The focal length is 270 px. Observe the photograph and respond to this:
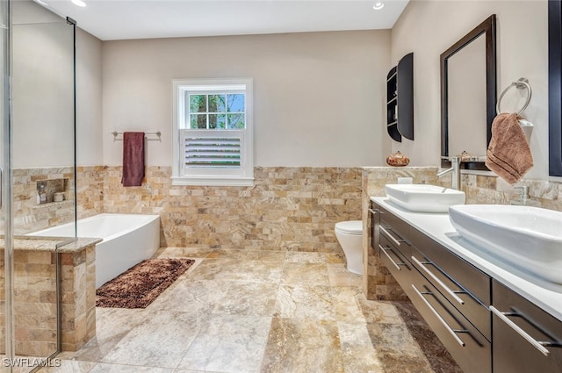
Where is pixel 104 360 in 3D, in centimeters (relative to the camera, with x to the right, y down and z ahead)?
(-101, 99, 154)

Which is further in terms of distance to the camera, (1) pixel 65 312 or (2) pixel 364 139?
(2) pixel 364 139

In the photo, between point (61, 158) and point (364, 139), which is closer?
point (61, 158)

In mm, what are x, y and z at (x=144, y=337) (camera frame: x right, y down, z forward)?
(-883, 977, 1742)

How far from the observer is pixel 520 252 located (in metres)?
0.69

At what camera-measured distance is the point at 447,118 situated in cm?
201

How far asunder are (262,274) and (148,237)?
148cm

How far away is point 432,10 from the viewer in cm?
221

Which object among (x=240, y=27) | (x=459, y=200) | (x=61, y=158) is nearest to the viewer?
(x=459, y=200)

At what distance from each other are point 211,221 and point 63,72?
2084mm

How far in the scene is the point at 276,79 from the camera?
335 centimetres

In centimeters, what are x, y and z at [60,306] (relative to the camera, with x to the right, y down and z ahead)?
(-132, 72, 160)

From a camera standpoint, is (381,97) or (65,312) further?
(381,97)

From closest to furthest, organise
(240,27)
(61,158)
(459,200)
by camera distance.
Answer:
(459,200) → (61,158) → (240,27)

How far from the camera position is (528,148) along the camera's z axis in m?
1.20

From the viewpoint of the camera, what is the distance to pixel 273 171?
3.39m

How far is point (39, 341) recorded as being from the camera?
1583 mm

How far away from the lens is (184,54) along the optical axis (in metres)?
3.46

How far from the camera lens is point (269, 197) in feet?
11.2

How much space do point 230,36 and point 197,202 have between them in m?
2.14

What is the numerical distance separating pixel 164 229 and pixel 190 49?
2.35 meters

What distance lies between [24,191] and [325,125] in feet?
9.58

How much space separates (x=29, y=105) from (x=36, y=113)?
85 millimetres
